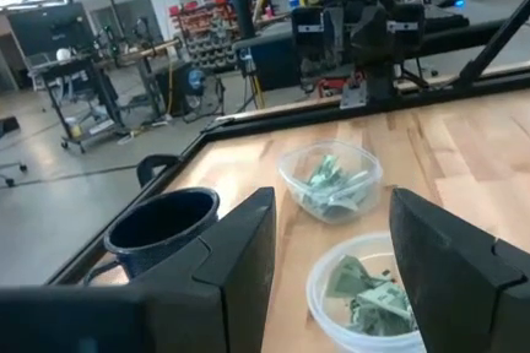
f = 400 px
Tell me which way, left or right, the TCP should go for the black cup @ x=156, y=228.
Left, as far as I can tell.
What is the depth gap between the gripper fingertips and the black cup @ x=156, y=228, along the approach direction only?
Approximately 19.5 cm.
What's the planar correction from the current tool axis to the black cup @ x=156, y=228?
Shift 13.2 cm left and 13.5 cm down.
